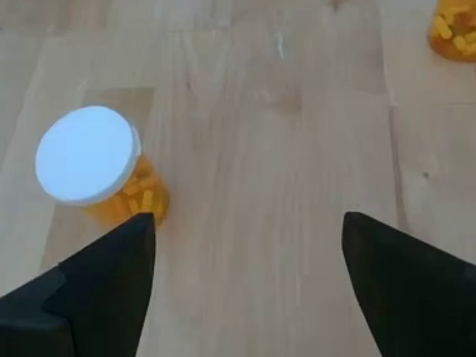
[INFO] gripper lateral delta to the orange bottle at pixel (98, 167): Left by 5.8 cm.
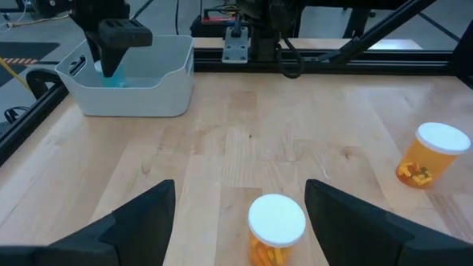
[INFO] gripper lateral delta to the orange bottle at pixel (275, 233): Right by 3.2 cm.
